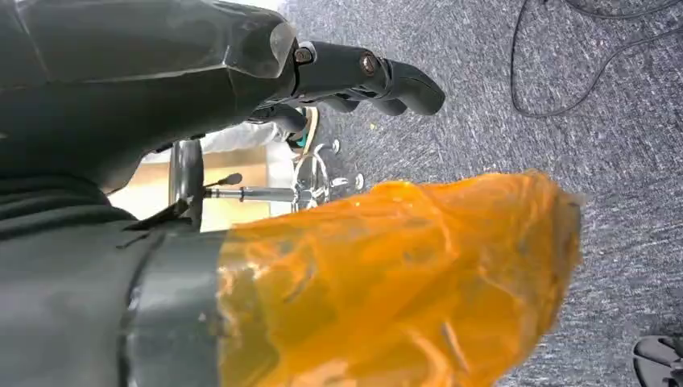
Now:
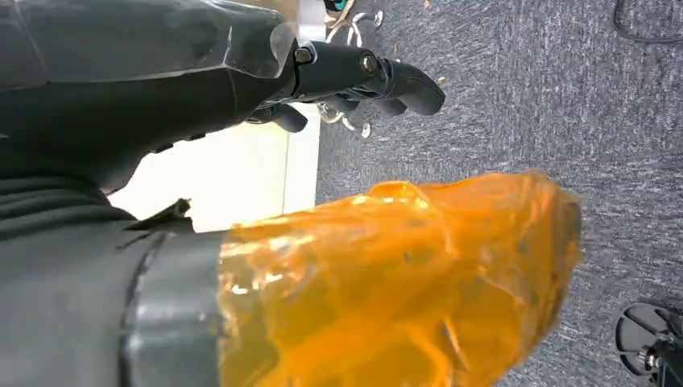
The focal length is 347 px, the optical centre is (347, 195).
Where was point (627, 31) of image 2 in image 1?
[527, 112]
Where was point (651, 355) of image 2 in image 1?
[673, 386]
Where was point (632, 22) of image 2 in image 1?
[528, 106]
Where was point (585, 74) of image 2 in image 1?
[512, 149]
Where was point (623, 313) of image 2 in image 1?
[634, 352]
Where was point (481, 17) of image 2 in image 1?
[419, 127]
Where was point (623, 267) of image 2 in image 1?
[613, 305]
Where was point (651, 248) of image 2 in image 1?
[627, 280]
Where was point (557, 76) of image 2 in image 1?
[492, 156]
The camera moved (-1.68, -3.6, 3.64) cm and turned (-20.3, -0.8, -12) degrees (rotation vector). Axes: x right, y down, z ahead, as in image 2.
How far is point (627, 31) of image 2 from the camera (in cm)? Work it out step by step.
In image 1: (527, 112)
Lens distortion: small
With the camera's turn undone = (527, 112) rotated by (20.3, 0.8, 12) degrees = (589, 13)
Shift in x = 589 - 627 = -38 px
Pixels from centre = 589 - 347 = 242 px
Depth = (focal length * move right - pixels from centre * move ahead) / shift = (347 * (-1.68) - 242 * 3.64) / (-38) = (-582.96 - 880.88) / (-38) = -1463.84 / (-38) = 38.5 cm
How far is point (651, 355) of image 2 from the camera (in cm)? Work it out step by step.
In image 1: (673, 386)
Lens distortion: small
With the camera's turn undone = (673, 386) rotated by (20.3, 0.8, 12) degrees = (606, 302)
Shift in y = 302 - 355 = -53 px
Pixels from centre = 302 - 195 = 107 px
Depth = (focal length * move down - pixels from centre * move ahead) / shift = (347 * (-3.6) - 107 * 3.64) / (-53) = (-1249.2 - 389.48) / (-53) = -1638.68 / (-53) = 30.9 cm
